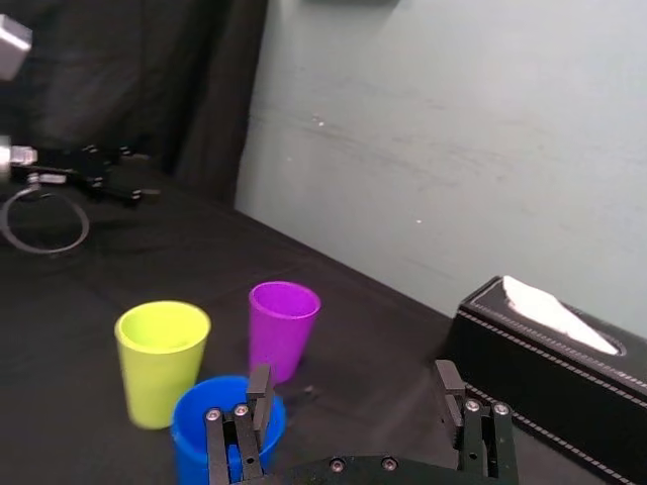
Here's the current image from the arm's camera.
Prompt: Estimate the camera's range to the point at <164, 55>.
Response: around 86.3 cm

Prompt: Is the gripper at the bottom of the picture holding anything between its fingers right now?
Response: No, its fingers are open with nothing held between them.

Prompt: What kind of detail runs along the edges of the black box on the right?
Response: Light-coloured stitching

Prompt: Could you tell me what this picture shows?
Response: An open robot gripper reaches over a dark-covered table with yellow-green, purple and blue cups and a black tissue box, with part of another robot arm at the left and a pale grey wall behind.

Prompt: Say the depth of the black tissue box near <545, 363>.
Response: around 36.2 cm

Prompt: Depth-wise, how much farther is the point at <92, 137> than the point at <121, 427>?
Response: around 55.5 cm

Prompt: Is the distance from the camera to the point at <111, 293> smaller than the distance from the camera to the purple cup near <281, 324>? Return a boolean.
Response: false

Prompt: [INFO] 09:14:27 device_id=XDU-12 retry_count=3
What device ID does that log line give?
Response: XDU-12

